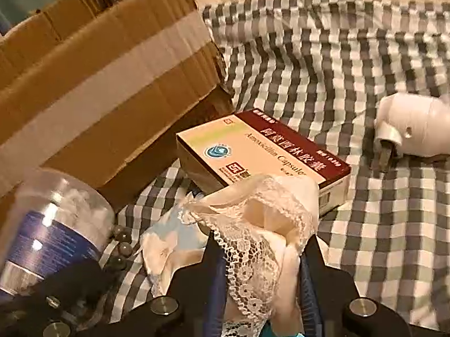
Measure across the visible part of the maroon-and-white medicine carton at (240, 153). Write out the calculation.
Real span ≈ 12.0 cm
Edge pixels: (177, 141), (348, 174)
Span in the image = √((348 − 177)² + (174 − 141)²) = 174 px
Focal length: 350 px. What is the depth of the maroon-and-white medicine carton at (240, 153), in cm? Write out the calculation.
Distance from the camera = focal length × real span ÷ span in the image = 350 × 12.0 ÷ 174 = 24.1 cm
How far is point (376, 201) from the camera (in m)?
0.221
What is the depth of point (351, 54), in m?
0.316
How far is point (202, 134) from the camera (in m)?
0.249
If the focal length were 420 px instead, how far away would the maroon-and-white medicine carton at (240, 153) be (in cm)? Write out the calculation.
Distance from the camera = focal length × real span ÷ span in the image = 420 × 12.0 ÷ 174 = 29.0 cm
